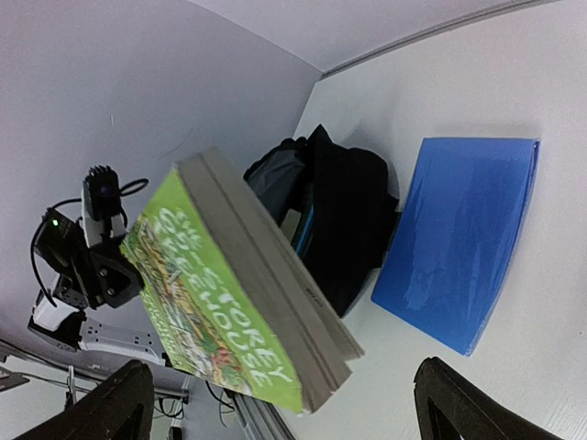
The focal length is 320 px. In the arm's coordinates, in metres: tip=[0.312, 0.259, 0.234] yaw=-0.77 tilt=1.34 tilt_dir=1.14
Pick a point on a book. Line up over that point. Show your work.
Book: at (445, 266)
Going straight down, the gripper lands at: (519, 379)
Gap right in the image ≈ -0.042 m
Gap up in the image ≈ 0.141 m
Image right, in the arm's axes = (cos(yaw), sin(yaw)) = (cos(-0.77), sin(-0.77)) = (0.718, -0.696)
Image up, in the arm's axes = (-sin(yaw), cos(yaw)) = (0.696, 0.718)
Move = gap right × image right + gap up × image up = -0.042 × (0.718, -0.696) + 0.141 × (0.696, 0.718) = (0.068, 0.130) m
Target = tip + move = (0.312, 0.259) + (0.068, 0.130) = (0.380, 0.389) m
Distance to move = √(0.068² + 0.130²) = 0.147 m
Already lined up (within 0.02 m)? 0.147 ≥ 0.02, so no
